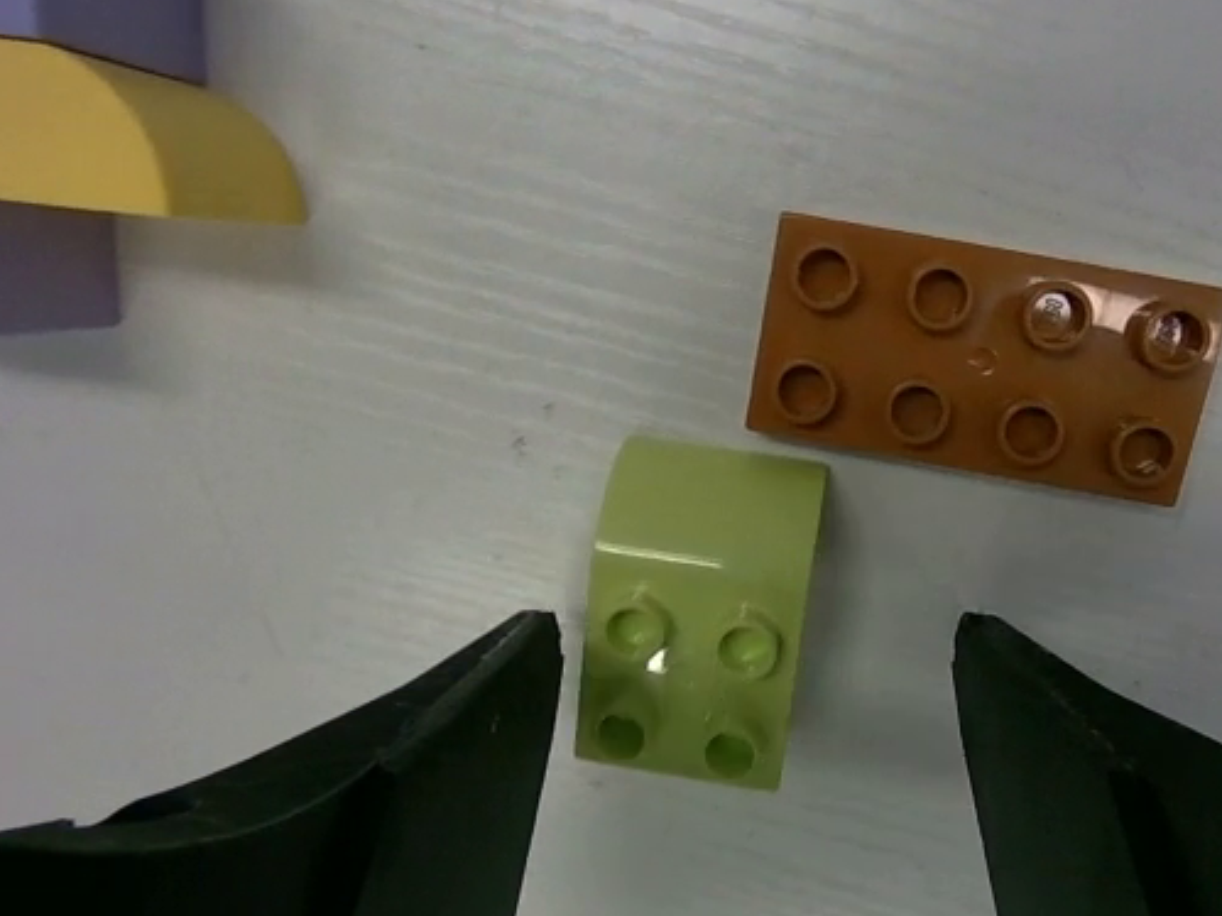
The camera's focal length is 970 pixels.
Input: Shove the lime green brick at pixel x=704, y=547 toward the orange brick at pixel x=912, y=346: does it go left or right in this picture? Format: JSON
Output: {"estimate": "right"}
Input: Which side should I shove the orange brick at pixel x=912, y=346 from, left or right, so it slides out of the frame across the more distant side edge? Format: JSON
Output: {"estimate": "right"}
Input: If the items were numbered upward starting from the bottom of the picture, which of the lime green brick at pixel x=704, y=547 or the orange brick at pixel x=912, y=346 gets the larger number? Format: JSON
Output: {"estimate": "the orange brick"}
